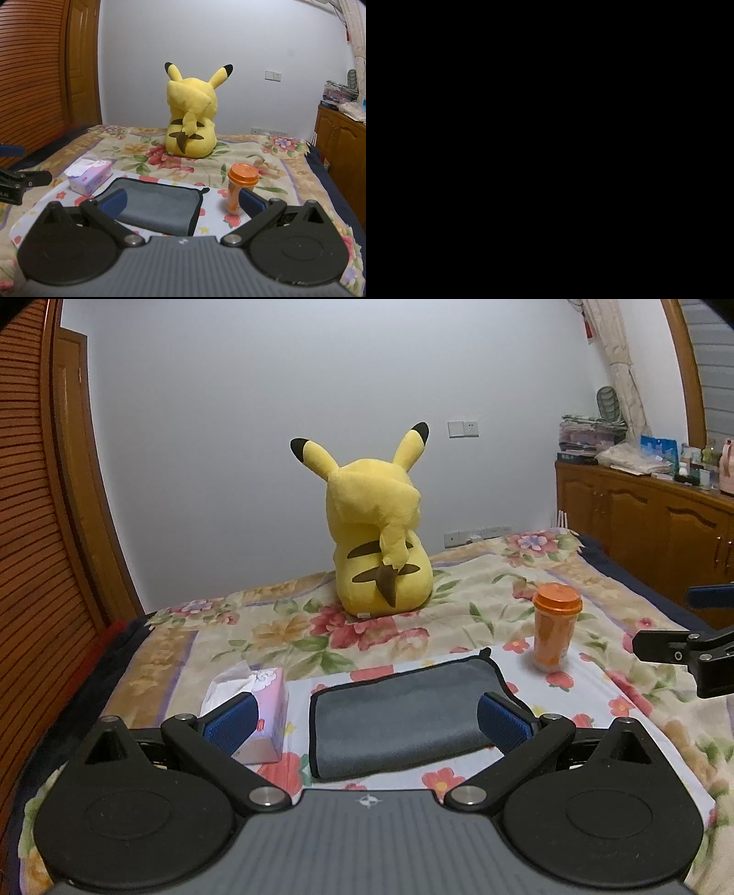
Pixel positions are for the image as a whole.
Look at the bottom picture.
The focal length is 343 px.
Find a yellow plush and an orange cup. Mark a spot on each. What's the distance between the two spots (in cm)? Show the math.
Yellow plush: pixel (381, 529), depth ≈ 71.3 cm
Orange cup: pixel (556, 627), depth ≈ 47.2 cm
Gap in the image plane ≈ 33.3 cm
Depth gap = 71.3 - 47.2 = 24.1 cm
Total distance = √(gap in the image plane² + depth gap²) = √(33.3² + 24.1²) = 41.1 cm
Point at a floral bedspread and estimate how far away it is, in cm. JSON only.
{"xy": [285, 630], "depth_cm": 82.8}
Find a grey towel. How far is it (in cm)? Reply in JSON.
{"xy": [399, 725], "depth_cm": 45.0}
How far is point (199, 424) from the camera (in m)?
1.365
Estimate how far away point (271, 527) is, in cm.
167.5
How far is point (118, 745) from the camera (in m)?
0.072
